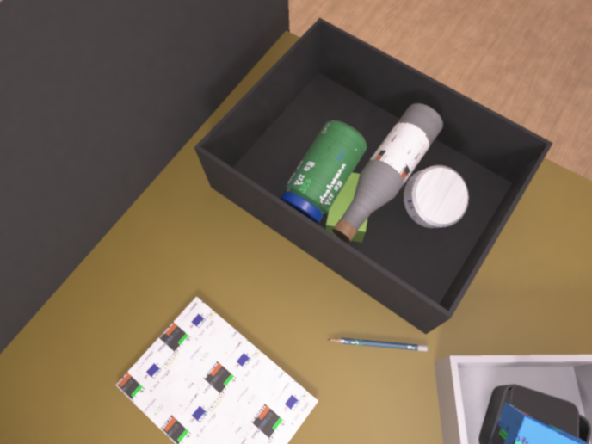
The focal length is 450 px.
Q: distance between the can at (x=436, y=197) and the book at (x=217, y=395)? ~395 millimetres
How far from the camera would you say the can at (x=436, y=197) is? ~603 millimetres
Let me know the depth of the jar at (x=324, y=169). ~615 millimetres
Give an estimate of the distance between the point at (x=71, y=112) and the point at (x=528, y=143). ~602 millimetres
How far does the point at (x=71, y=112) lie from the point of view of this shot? ~521 millimetres
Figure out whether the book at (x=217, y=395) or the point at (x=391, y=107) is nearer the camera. the book at (x=217, y=395)
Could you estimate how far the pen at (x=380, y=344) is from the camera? ~621 millimetres
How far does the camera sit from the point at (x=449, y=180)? ~608 millimetres
